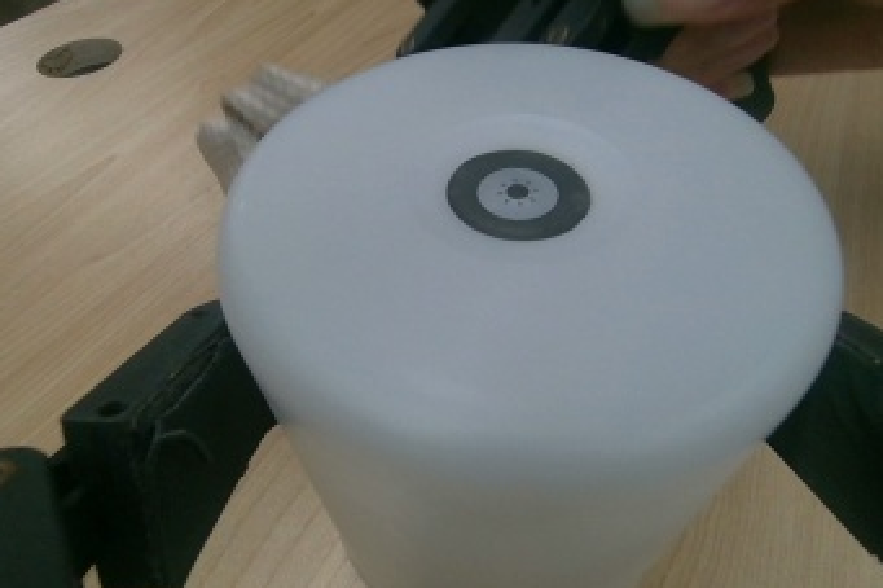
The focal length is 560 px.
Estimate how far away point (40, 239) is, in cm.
24.4
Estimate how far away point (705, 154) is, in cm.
7.0
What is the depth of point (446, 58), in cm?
8.6
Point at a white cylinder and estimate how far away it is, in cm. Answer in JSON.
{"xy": [532, 366], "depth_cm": 5.1}
